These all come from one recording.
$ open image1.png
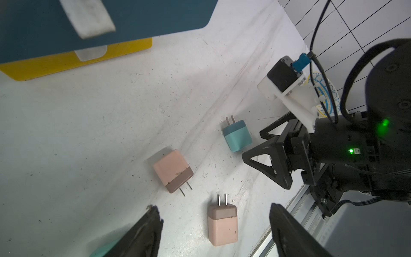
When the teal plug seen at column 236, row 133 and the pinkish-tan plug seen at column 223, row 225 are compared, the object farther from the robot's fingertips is the teal plug.
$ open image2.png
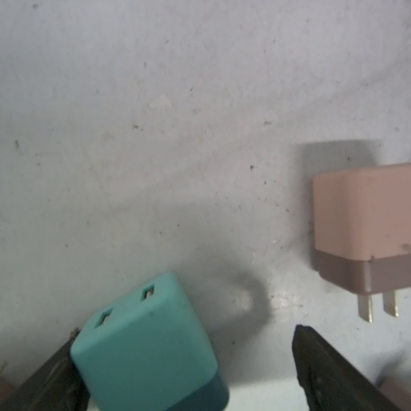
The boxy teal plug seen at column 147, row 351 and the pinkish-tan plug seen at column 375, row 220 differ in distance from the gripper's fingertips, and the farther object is the pinkish-tan plug.
